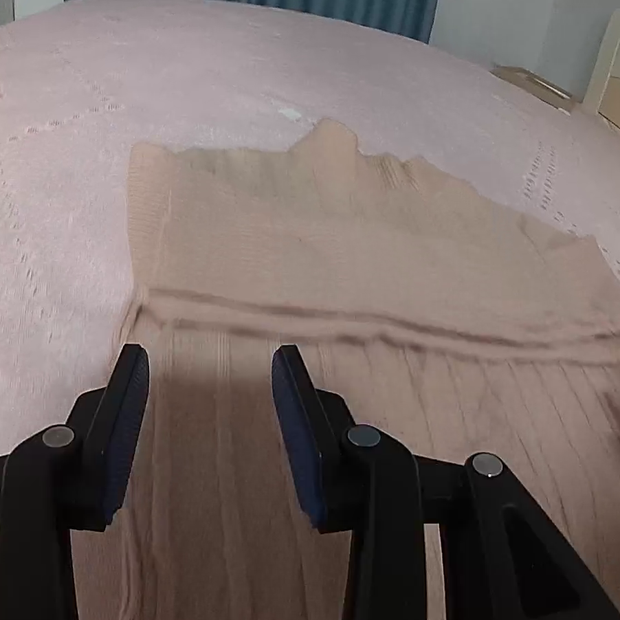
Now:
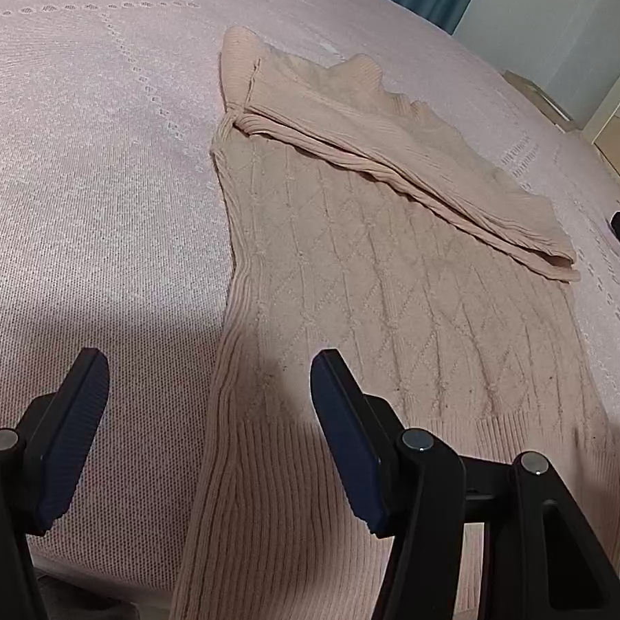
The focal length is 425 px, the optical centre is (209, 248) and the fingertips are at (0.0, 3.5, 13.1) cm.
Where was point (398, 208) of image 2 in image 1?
[397, 378]
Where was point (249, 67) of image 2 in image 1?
[156, 210]
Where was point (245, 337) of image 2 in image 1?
out of view
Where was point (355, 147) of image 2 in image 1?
[322, 303]
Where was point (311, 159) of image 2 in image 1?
[256, 340]
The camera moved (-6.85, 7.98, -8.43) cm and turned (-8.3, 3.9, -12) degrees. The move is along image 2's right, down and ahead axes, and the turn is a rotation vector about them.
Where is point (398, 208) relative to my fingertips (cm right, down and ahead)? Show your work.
Match in image 1: (397, 378)
Lens distortion: too large to triangulate
Estimated depth ≈ 27.6 cm
Right of the camera ≈ 13.2 cm
Down from the camera ≈ -2.8 cm
Offset = (right, down, depth) - fingertips = (13.2, -2.8, 27.6) - (0.0, 3.5, 13.1) = (13.2, -6.3, 14.5) cm
Is that point where the fingertips would close? no
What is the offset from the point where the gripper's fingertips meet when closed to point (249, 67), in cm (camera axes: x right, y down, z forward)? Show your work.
Match in image 1: (156, 210)
Lens distortion: noticeable, but triangulation still works here
Corrected for the turn = (156, 210) rotated by (8.3, -3.9, 12) degrees = (141, 133)
Parallax in x = 141 - 249 = -108 px
Pixels from centre = 141 - 209 = -68 px
Depth = (focal length × move right - pixels from centre × move ahead) / parallax = (425 × (-6.85) - (-68) × (-8.43)) / (-108) = (-2911.25 - 573.24) / (-108) = -3484.49 / (-108) = 32.3 cm
Right of the camera ≈ 3.2 cm
Down from the camera ≈ -14.8 cm
Offset = (right, down, depth) - fingertips = (3.2, -14.8, 32.3) - (0.0, 3.5, 13.1) = (3.2, -18.3, 19.2) cm
Is that point where the fingertips would close? no
